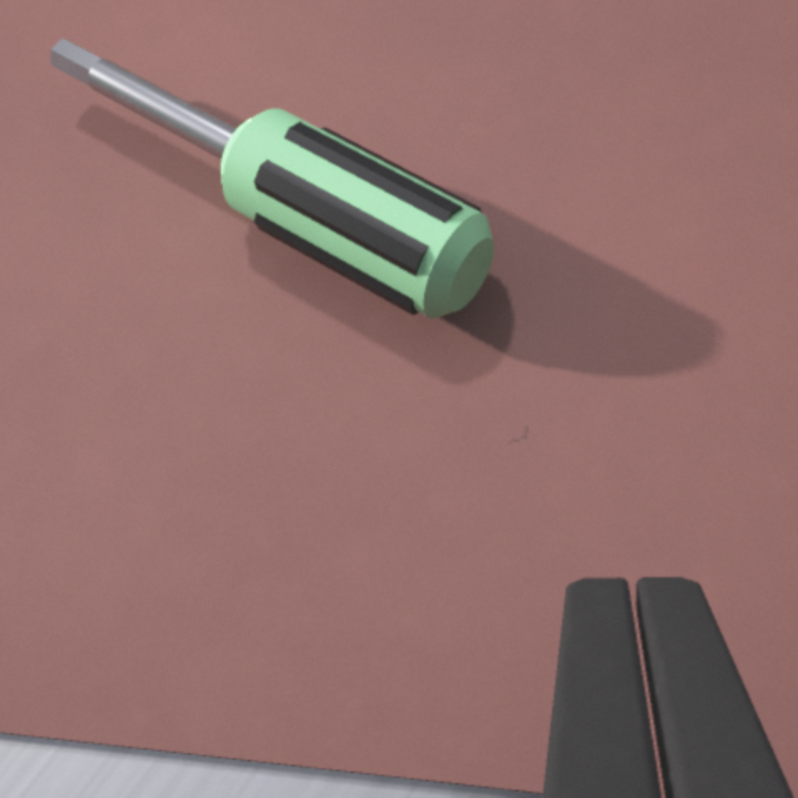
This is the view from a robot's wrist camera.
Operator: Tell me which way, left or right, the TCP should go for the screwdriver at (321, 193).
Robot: left
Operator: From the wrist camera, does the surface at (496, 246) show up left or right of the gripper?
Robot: left
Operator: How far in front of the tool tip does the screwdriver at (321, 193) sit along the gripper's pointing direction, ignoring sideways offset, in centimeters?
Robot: 7.3 cm
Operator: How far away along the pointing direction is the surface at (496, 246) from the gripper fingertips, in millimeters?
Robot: 88 mm
